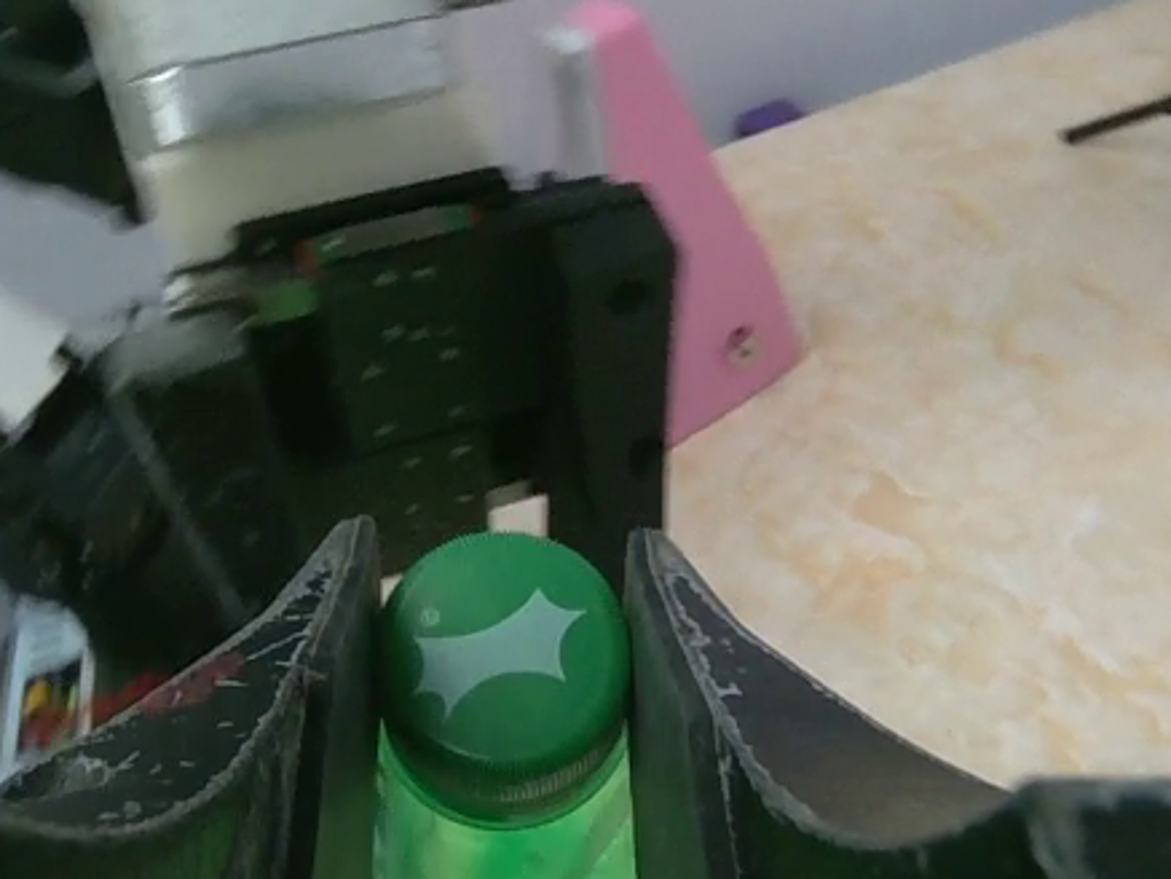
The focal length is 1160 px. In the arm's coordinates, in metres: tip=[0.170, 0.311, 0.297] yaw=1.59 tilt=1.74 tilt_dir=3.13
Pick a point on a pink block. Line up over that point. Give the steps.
Pink block: at (625, 111)
Where the gripper would land: below the image
Error right in the image: about 0.017 m
Error up in the image: about 0.344 m
Image right, in the arm's axes = (cos(yaw), sin(yaw)) = (cos(1.59), sin(1.59)) = (-0.019, 1.000)
Image up, in the arm's axes = (-sin(yaw), cos(yaw)) = (-1.000, -0.019)
Move = error right * image right + error up * image up = 0.017 * (-0.019, 1.000) + 0.344 * (-1.000, -0.019) = (-0.344, 0.010) m
Target = tip + move = (0.170, 0.311) + (-0.344, 0.010) = (-0.174, 0.321) m
Length of the move = sqrt((-0.344)^2 + 0.010^2) = 0.344 m
Lined up before the move (within 0.02 m)? 0.344 >= 0.02, so no
